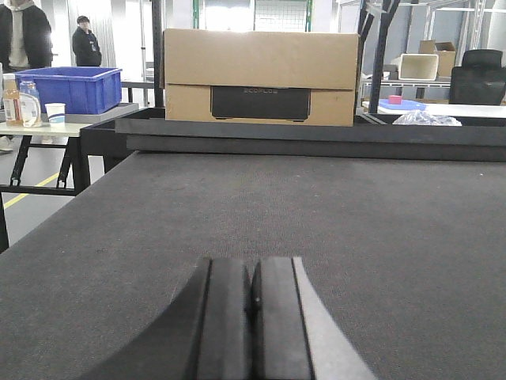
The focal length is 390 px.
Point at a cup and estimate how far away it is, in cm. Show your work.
Position in the image: (55, 113)
Edges: (54, 103), (54, 125)
Span in pixels = 125 - 103 = 22 px
Physical span ~ 7.9 cm
Distance = focal length * physical span / span in pixels = 390 * 7.9 / 22 = 140.0 cm
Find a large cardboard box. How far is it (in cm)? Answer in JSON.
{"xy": [261, 75], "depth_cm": 91.8}
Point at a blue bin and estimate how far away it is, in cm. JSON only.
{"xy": [67, 88], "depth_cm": 146.4}
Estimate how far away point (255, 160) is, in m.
0.903
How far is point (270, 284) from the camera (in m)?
0.097
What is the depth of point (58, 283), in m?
0.423
